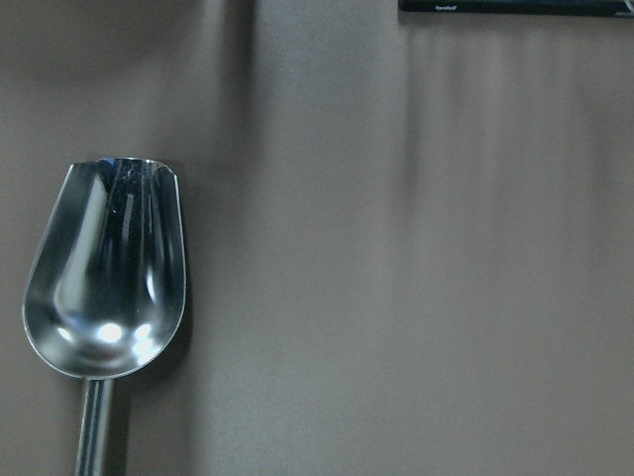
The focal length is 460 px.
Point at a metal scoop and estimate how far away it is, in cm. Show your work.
Pixel: (104, 304)
Endpoints: (27, 288), (171, 337)
Span in the image = sqrt((171 - 27)^2 + (337 - 288)^2) = 152 px
Actual span: about 9.2 cm
Depth = focal length * actual span / span in the image = 460 * 9.2 / 152 = 27.8 cm
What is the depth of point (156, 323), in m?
0.30
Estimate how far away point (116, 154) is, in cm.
32.4
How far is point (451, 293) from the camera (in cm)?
34.9
